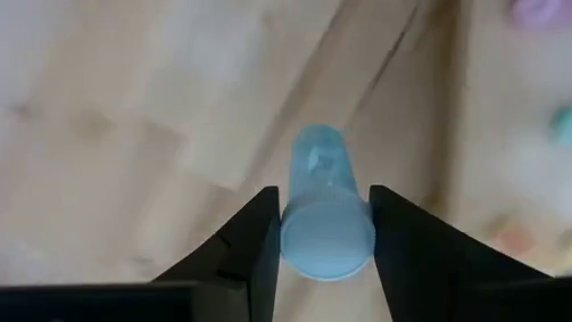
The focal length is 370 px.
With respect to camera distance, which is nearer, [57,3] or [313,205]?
[313,205]

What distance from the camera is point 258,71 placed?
0.227m

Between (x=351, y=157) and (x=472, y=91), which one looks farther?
(x=351, y=157)

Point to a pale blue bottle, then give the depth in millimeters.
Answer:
[323, 208], 93 millimeters

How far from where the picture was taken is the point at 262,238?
7.3cm

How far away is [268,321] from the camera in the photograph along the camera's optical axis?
8.2 cm

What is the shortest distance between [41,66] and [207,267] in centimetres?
21.2

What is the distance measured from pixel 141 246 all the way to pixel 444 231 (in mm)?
223

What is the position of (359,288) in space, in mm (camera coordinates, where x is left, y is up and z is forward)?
(-56, -96, 281)

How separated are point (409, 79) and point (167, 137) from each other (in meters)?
0.161

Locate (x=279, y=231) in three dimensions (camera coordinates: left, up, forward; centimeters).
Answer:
(0.2, -1.7, 9.0)

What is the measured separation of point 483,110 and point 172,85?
184 mm

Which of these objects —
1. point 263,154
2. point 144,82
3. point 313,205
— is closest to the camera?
point 313,205

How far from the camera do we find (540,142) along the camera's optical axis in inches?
8.42

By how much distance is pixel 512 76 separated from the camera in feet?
0.655

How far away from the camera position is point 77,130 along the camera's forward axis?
0.743 ft

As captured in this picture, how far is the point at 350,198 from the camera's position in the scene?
94 millimetres

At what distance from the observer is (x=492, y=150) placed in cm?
21.2
